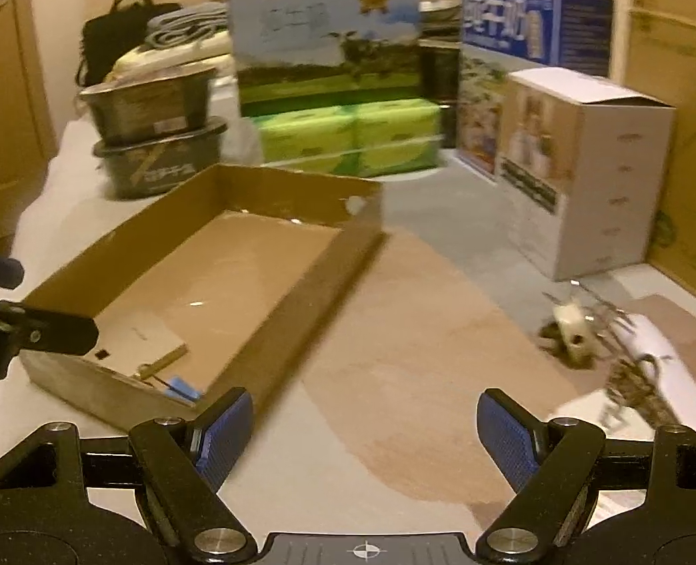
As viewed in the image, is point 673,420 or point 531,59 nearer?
point 673,420

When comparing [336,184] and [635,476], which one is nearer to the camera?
[635,476]

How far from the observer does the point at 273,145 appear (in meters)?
0.623

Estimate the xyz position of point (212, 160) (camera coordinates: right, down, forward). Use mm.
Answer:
(-201, -180, 703)

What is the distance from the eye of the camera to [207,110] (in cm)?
68.5

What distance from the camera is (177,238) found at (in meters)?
0.538

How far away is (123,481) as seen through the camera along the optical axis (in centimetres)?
8.2

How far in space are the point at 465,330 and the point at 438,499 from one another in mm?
169

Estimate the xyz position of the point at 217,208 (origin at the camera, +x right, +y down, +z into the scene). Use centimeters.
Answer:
(-16.1, -9.1, 59.5)

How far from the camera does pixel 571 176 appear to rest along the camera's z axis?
40.6 cm

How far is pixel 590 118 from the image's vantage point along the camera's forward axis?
0.376m

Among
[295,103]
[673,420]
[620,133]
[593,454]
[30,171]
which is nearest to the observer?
[593,454]

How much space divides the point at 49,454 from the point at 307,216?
0.510 metres

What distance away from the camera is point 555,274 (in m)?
0.461

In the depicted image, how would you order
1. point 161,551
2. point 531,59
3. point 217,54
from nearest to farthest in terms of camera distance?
1. point 161,551
2. point 531,59
3. point 217,54

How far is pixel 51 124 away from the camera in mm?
1540

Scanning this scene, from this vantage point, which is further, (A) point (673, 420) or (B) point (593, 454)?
(A) point (673, 420)

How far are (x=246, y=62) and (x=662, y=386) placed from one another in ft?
2.002

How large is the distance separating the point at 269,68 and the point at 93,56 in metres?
1.122

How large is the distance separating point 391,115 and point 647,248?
0.377m

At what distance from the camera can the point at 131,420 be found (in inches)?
12.12

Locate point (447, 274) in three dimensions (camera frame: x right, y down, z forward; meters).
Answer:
(0.098, -0.008, 0.484)

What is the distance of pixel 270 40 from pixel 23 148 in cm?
145.9
